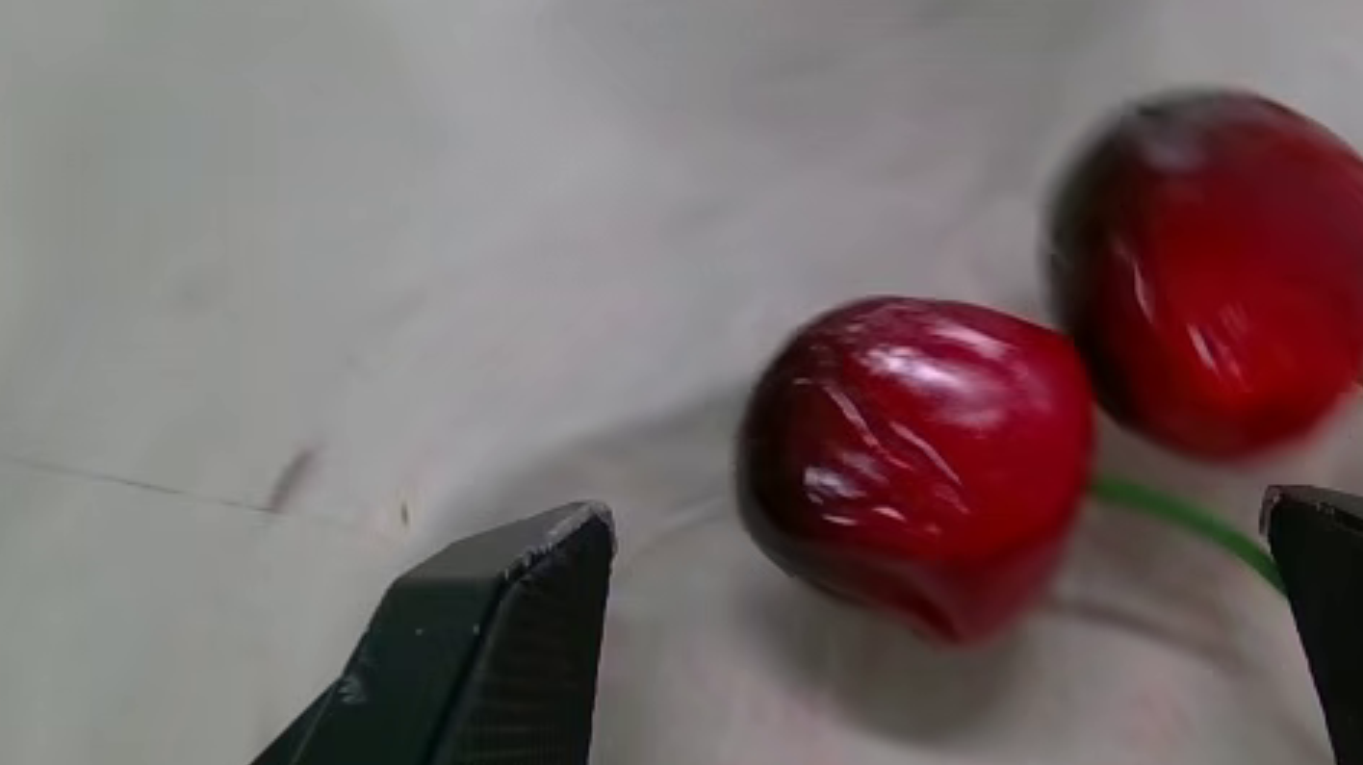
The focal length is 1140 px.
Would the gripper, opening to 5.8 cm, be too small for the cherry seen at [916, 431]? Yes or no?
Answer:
No.
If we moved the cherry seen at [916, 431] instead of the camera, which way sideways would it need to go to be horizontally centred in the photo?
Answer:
Left.
